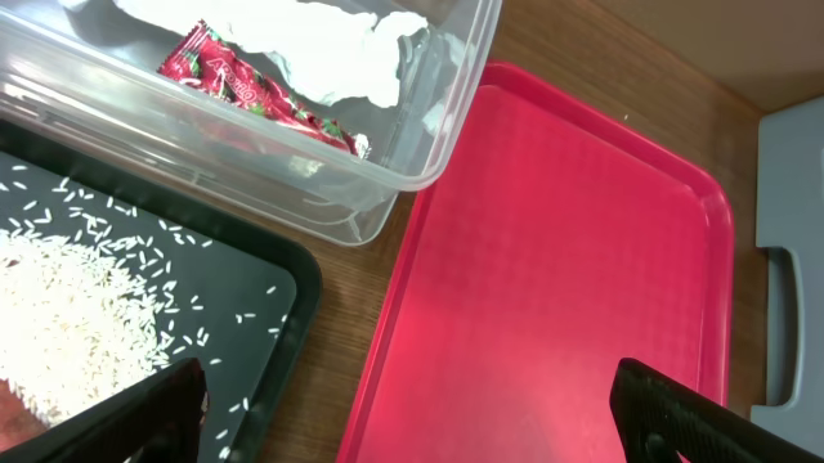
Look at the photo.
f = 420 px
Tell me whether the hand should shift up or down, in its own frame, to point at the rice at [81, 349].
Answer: down
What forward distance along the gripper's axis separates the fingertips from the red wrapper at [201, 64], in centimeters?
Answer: around 19.6 cm
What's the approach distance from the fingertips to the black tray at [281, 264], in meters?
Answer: around 0.149 m
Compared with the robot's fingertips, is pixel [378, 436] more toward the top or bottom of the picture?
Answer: bottom
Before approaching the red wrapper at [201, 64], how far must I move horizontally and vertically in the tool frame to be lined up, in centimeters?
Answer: 12.7 cm left and 5.3 cm up
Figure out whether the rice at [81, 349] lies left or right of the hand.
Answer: left
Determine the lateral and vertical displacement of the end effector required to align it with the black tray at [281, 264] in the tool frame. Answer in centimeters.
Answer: 8.0 cm left and 5.7 cm down
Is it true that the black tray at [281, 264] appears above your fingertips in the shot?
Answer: yes
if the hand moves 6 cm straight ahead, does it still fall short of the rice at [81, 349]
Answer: yes
